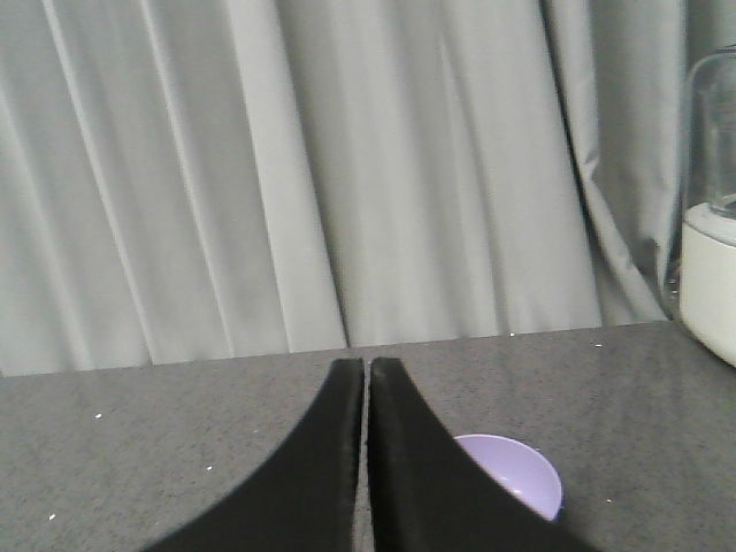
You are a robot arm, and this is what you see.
Input: What's the depth of pixel column 718, row 225 in this frame?
Output: 0.656 meters
Input: Could you estimate how far pixel column 21, row 357 is from the camera?
Output: 0.970 meters
Input: In this picture, how far from the camera is pixel column 591, row 265?
Output: 0.806 meters
Input: Report the depth value at pixel column 128, row 503.
Output: 0.628 meters
Input: Quick one: depth of pixel column 112, row 475?
Output: 0.679 meters
Input: In the actual world, pixel column 591, row 265 is how far from pixel column 128, row 503?
Output: 0.652 meters
